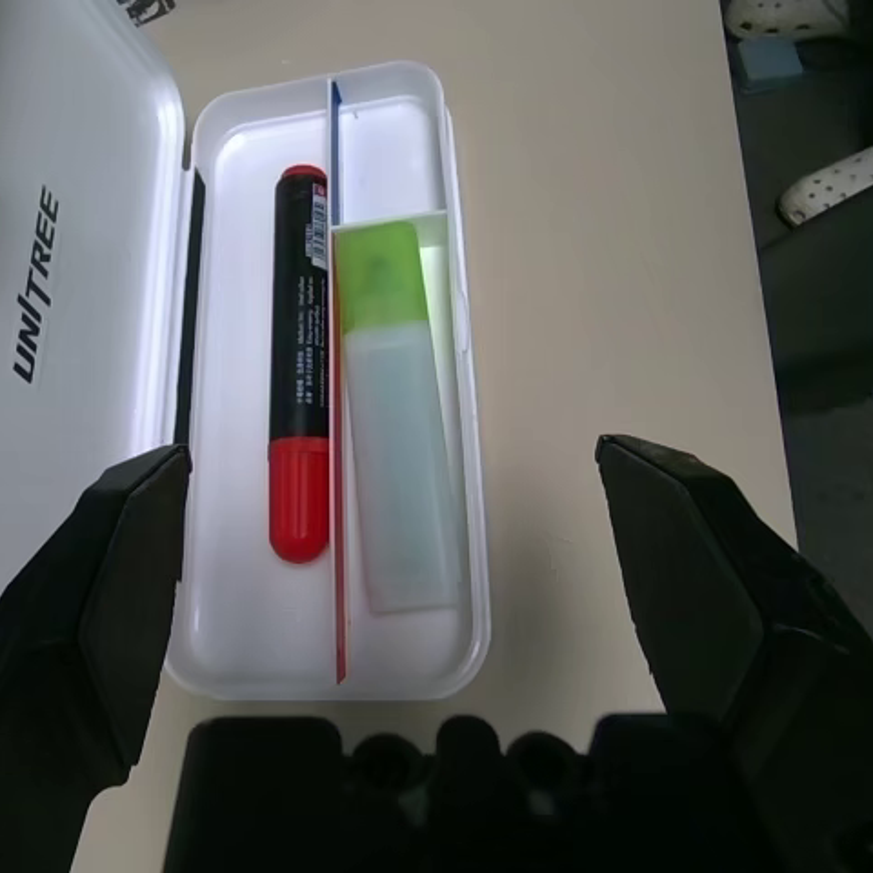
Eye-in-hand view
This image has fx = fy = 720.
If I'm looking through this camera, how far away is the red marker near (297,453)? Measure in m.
0.194 m
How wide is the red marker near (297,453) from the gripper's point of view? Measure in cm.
1.6 cm
